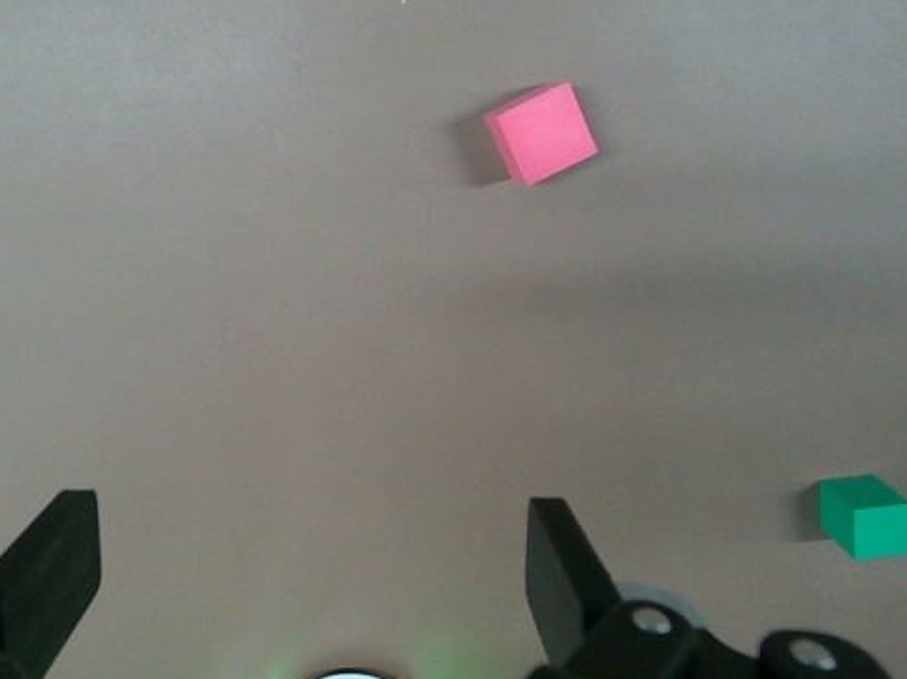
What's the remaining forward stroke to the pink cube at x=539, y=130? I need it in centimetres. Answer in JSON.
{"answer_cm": 39.7}

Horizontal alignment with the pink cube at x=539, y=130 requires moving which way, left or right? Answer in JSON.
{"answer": "right"}

